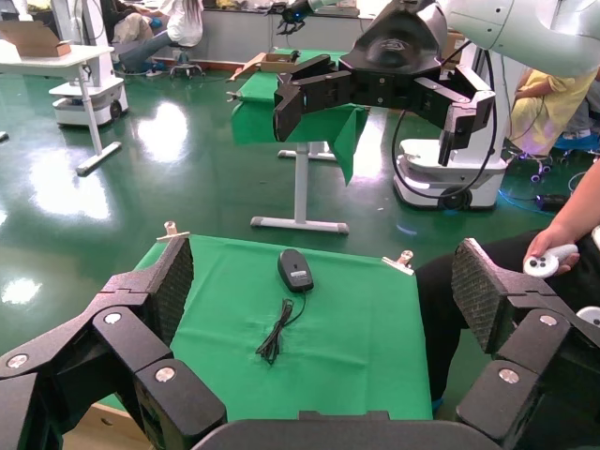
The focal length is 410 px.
1. Do you have the mouse in sight? (Y/N)
Y
2. Estimate depth: the spot at pixel [22, 103]. Measure in cm.
roughly 450 cm
